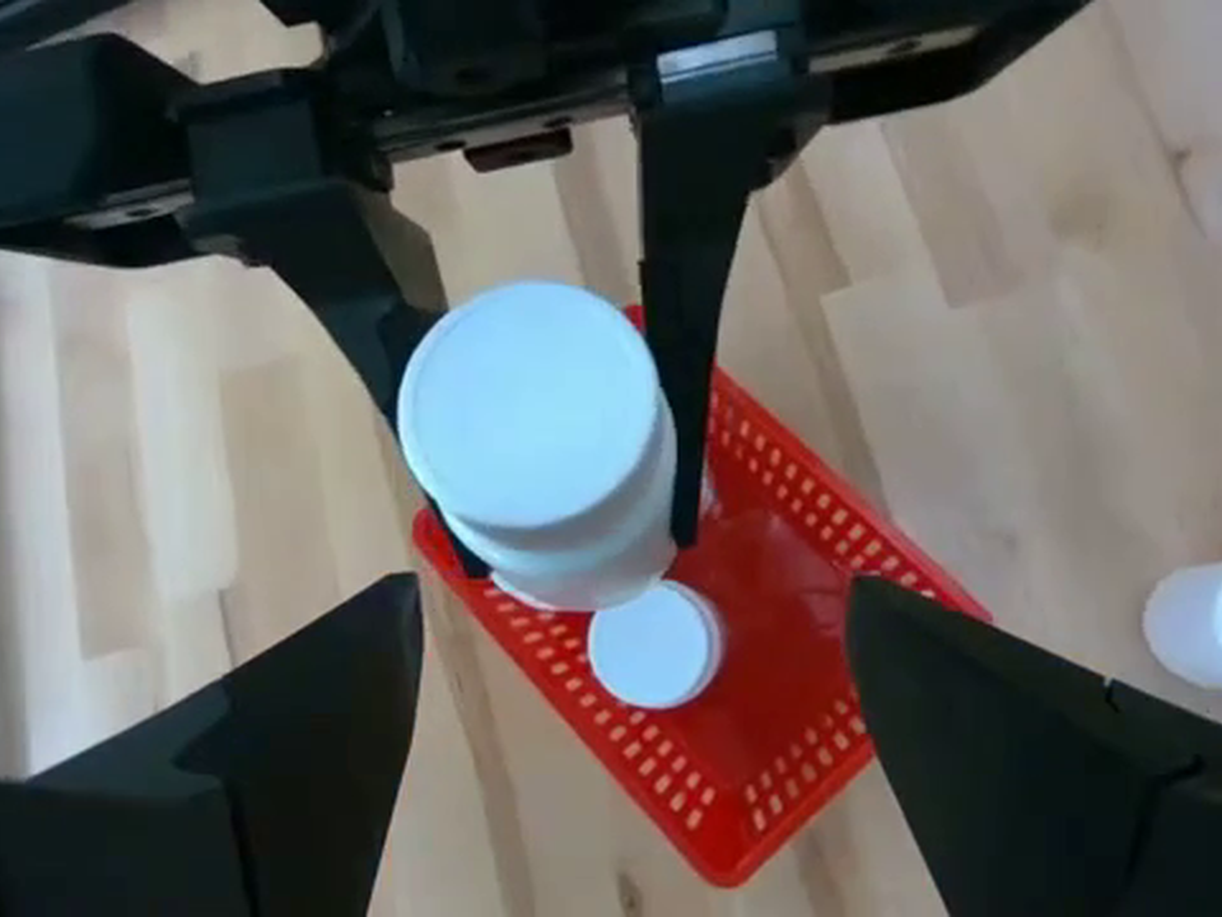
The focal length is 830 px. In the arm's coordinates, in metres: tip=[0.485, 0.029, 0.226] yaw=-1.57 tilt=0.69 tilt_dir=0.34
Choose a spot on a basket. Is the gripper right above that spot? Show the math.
Basket: pixel (810, 689)
Where the gripper would land: (746, 677)
Gap right in the image ≈ 0.022 m
Gap up in the image ≈ -0.004 m
Image right, in the arm's axes = (cos(yaw), sin(yaw)) = (cos(-1.57), sin(-1.57)) = (0.001, -1.000)
Image up, in the arm's axes = (-sin(yaw), cos(yaw)) = (1.000, 0.001)
Move = gap right * image right + gap up * image up = 0.022 * (0.001, -1.000) + (-0.004) * (1.000, 0.001) = (-0.004, -0.022) m
New position = tip + move = (0.485, 0.029) + (-0.004, -0.022) = (0.481, 0.007) m
Length of the move = sqrt((-0.004)^2 + (-0.022)^2) = 0.022 m
Lined up (within 0.02 m)? 0.022 >= 0.02, so no
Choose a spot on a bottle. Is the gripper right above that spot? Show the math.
Bottle: pixel (535, 439)
Where the gripper would land: (746, 677)
Gap right in the image ≈ -0.011 m
Gap up in the image ≈ 0.021 m
Image right, in the arm's axes = (cos(yaw), sin(yaw)) = (cos(-1.57), sin(-1.57)) = (0.001, -1.000)
Image up, in the arm's axes = (-sin(yaw), cos(yaw)) = (1.000, 0.001)
Move = gap right * image right + gap up * image up = -0.011 * (0.001, -1.000) + 0.021 * (1.000, 0.001) = (0.021, 0.011) m
New position = tip + move = (0.485, 0.029) + (0.021, 0.011) = (0.506, 0.040) m
Length of the move = sqrt(0.021^2 + 0.011^2) = 0.024 m
Lined up (within 0.02 m)? 0.024 >= 0.02, so no
